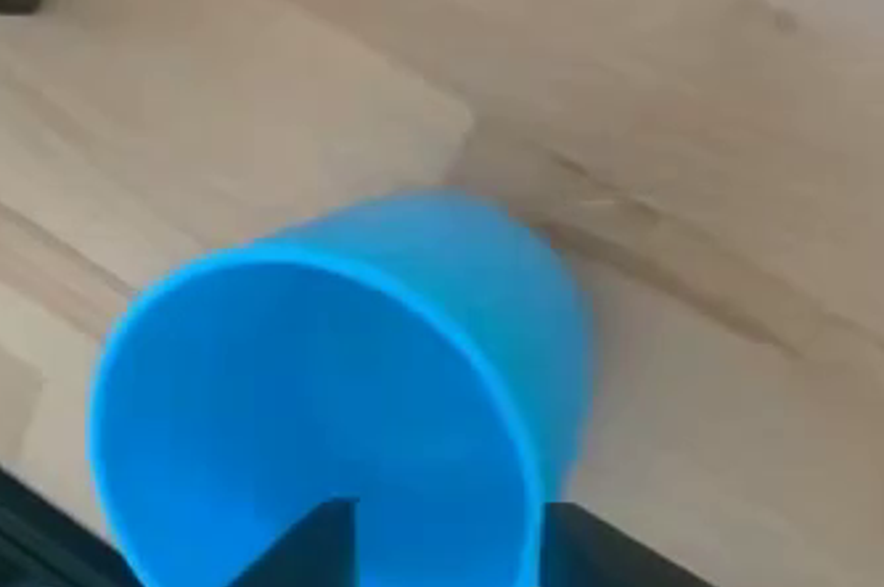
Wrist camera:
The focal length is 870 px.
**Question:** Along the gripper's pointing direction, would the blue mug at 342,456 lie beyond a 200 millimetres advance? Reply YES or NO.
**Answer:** NO

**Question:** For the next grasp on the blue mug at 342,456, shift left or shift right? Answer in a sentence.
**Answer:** I'd say left.

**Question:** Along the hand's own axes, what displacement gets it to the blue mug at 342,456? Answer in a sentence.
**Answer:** Move the gripper 21 millimetres left, 34 millimetres down and 95 millimetres forward.

